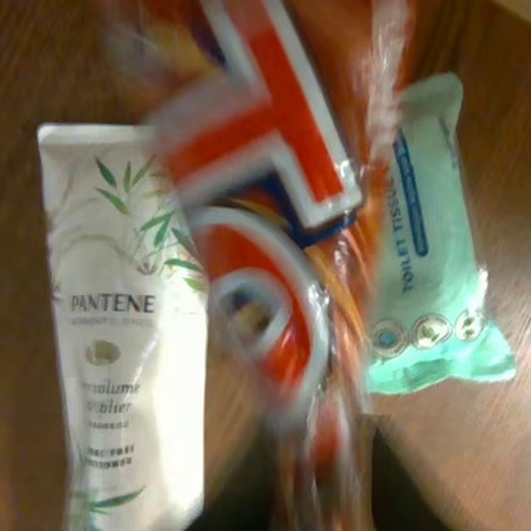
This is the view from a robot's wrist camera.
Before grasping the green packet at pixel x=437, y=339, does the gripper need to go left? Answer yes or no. no
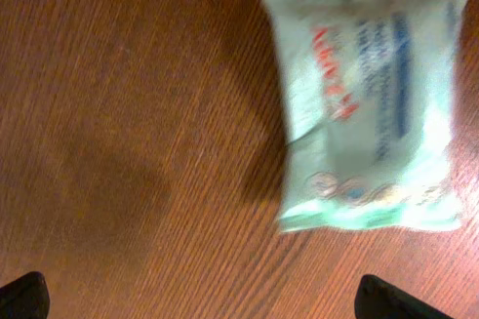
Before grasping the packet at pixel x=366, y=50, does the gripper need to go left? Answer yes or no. no
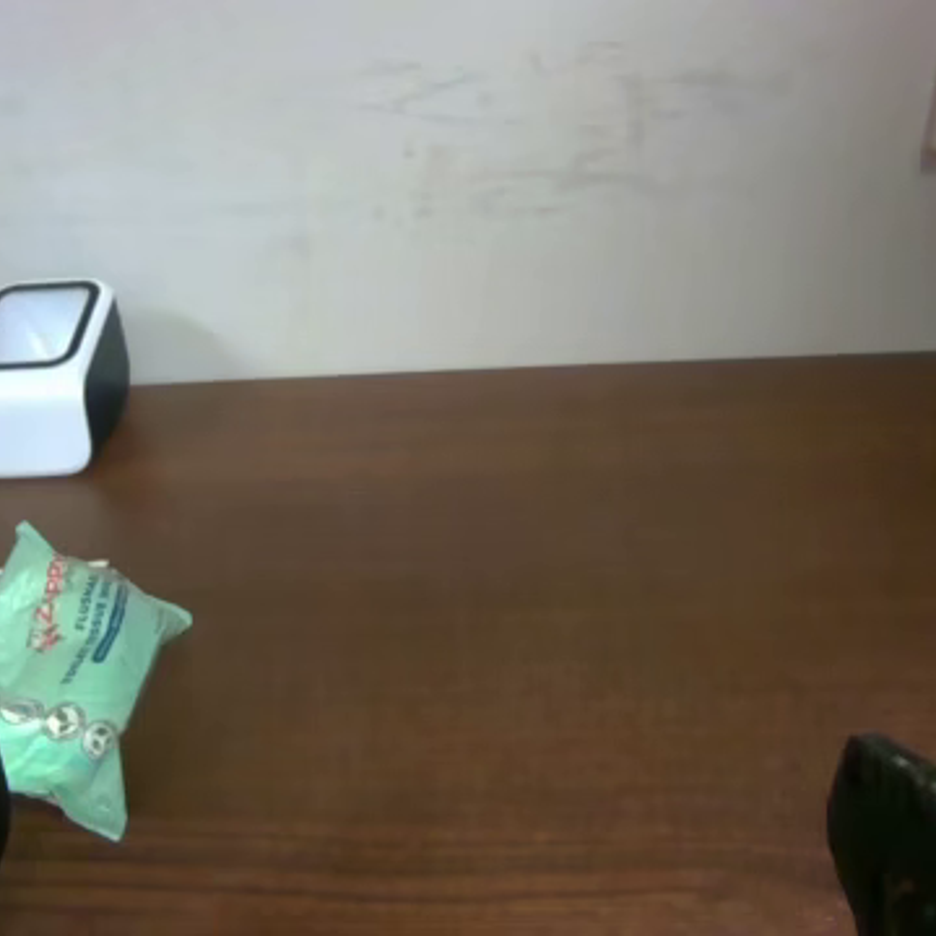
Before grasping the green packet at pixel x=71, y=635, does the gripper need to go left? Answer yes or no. yes
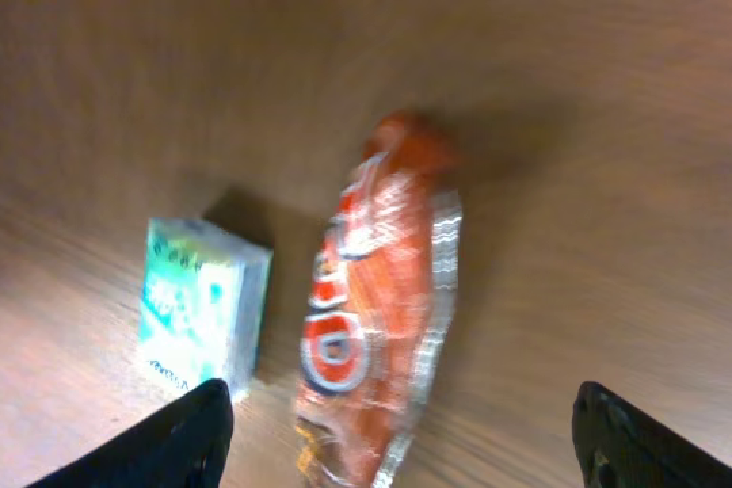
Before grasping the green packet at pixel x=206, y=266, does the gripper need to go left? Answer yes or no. yes
